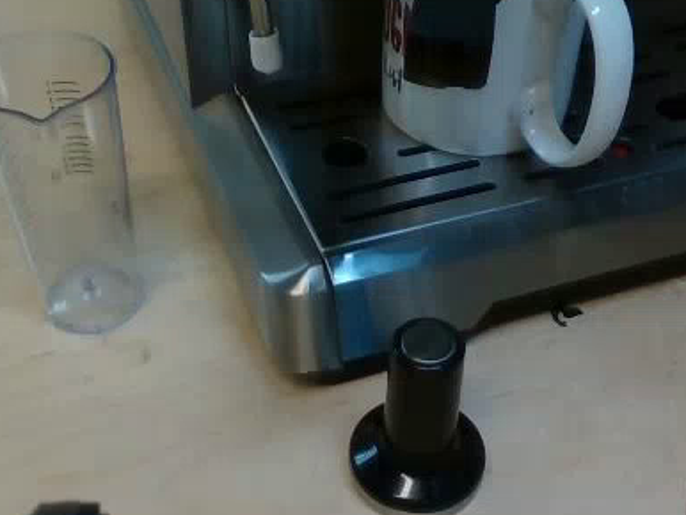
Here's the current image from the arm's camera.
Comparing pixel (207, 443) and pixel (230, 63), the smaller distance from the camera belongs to pixel (207, 443).
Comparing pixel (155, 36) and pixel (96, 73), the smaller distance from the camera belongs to pixel (96, 73).
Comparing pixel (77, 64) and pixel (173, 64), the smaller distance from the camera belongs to pixel (77, 64).
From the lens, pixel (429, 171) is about 436 millimetres away.
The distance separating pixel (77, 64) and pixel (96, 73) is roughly 9 millimetres.
